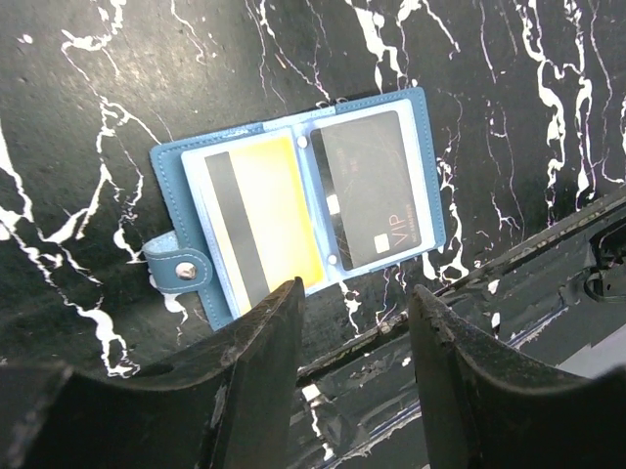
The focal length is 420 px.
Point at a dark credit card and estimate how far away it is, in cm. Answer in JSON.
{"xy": [357, 146], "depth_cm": 24.0}
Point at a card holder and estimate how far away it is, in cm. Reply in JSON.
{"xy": [302, 191], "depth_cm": 23.3}
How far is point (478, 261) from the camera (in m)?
0.33
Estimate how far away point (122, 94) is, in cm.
19.5
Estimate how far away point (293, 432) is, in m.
0.28
